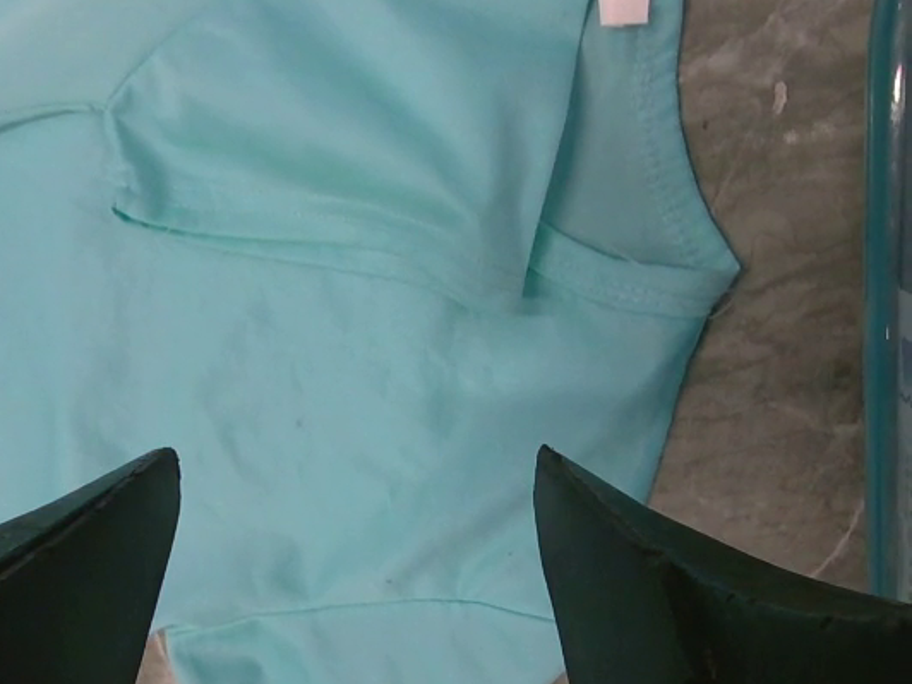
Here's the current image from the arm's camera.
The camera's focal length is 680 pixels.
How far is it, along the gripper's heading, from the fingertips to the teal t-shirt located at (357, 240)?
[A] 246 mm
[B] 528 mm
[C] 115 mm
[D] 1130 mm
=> C
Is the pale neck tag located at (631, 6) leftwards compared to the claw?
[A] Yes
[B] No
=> B
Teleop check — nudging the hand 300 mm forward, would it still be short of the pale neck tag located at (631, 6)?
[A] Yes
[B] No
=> B
